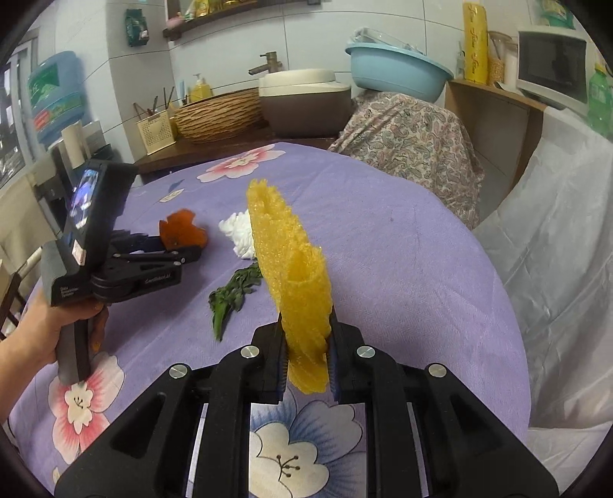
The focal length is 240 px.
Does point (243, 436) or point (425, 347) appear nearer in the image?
point (243, 436)

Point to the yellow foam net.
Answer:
(295, 276)

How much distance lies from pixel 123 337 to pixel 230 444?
223mm

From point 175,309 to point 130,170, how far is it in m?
0.138

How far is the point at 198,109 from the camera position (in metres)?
0.558

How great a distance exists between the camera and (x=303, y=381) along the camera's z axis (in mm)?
102

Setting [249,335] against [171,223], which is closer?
[249,335]

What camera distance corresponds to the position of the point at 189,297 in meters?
0.210

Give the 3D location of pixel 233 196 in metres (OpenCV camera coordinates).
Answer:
(-0.100, -0.070, 0.307)

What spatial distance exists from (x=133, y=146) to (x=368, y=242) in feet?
3.240

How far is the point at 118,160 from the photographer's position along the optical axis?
2.359ft

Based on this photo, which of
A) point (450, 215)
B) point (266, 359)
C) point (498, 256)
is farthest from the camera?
point (498, 256)

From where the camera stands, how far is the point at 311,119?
526 millimetres

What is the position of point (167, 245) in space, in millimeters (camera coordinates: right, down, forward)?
(-159, -2, 236)

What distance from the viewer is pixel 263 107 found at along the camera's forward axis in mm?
542

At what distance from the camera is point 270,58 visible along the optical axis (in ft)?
2.266

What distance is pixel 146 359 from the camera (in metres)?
0.159

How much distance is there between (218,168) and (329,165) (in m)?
0.215
